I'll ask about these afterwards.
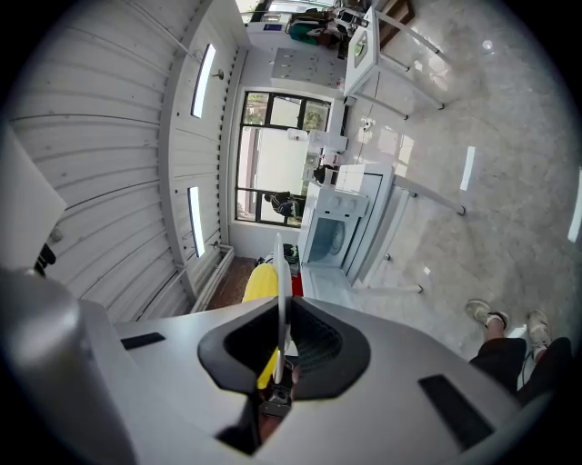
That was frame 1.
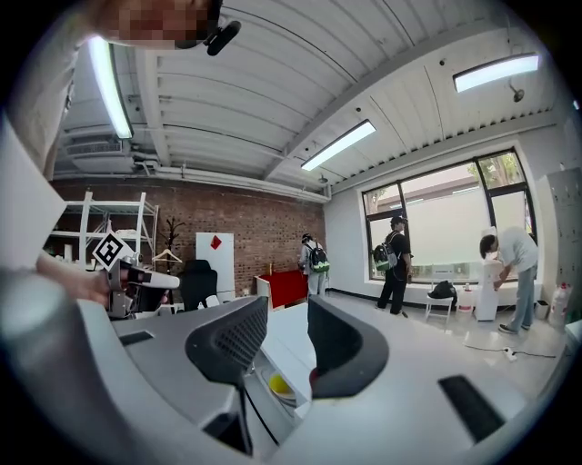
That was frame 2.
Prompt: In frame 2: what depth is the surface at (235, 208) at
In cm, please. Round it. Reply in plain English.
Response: The depth is 268 centimeters.

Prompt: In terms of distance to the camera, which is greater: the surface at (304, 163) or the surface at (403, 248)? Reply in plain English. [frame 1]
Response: It would be the surface at (304, 163).

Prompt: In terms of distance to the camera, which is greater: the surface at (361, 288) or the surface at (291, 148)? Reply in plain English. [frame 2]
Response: The farther one is the surface at (361, 288).

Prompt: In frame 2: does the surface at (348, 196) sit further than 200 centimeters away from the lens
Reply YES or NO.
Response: YES

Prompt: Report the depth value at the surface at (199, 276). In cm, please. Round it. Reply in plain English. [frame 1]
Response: Looks like 278 centimeters.

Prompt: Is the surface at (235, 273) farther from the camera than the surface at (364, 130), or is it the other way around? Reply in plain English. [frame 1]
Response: Probably the surface at (235, 273).

